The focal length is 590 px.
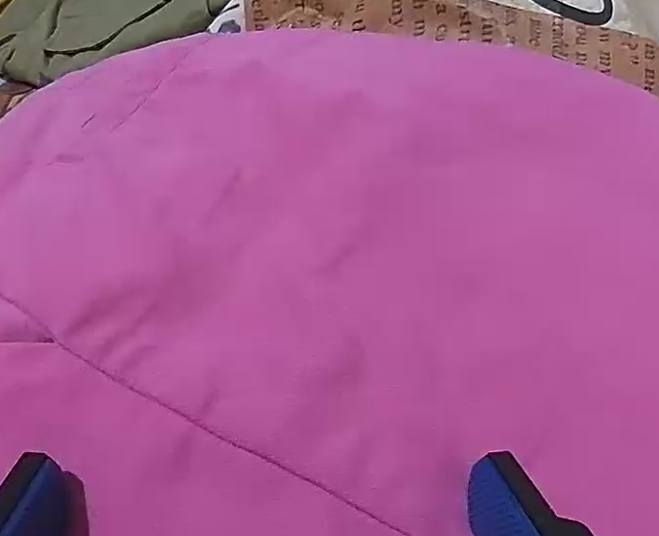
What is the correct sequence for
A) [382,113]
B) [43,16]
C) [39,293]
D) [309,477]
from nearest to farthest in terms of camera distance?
[309,477]
[39,293]
[382,113]
[43,16]

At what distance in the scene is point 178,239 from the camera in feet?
0.462

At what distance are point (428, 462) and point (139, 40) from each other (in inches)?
12.87

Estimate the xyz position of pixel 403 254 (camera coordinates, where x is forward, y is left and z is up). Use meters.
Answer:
(0.136, -0.017, 0.003)

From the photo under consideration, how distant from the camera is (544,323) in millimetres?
122

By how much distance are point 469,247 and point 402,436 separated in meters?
0.049

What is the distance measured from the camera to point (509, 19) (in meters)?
0.246

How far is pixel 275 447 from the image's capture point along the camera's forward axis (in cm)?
10.7

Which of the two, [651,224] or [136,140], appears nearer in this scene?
[651,224]

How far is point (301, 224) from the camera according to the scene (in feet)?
0.463

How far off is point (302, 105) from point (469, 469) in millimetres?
112

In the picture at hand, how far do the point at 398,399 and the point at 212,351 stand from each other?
0.039 metres

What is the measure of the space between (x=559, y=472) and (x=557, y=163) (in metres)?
0.083

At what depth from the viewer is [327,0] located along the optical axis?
281 millimetres

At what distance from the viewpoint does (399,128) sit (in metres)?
0.160

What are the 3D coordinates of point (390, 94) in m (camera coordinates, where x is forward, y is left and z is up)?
(0.169, -0.018, 0.051)

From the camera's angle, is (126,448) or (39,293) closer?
(126,448)

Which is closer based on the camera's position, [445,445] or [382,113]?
[445,445]

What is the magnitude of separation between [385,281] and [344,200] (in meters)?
0.025

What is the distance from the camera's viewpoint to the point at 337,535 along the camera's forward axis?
97 mm

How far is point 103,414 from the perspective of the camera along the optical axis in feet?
0.366

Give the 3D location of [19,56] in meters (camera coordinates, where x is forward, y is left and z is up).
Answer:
(0.403, 0.238, 0.173)

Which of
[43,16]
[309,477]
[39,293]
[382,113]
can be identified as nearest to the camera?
[309,477]
